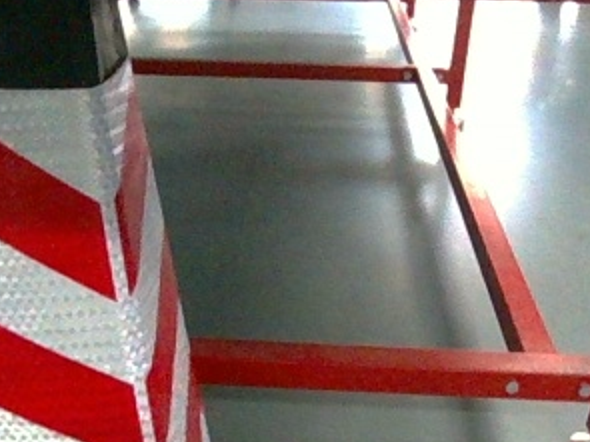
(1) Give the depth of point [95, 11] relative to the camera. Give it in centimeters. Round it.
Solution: 49 centimeters
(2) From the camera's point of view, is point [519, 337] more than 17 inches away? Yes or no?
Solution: yes
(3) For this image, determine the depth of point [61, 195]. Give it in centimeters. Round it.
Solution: 50 centimeters
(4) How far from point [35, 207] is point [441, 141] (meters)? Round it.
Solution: 1.17 meters
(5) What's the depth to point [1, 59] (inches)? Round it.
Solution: 19 inches
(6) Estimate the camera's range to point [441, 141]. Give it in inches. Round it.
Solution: 62 inches
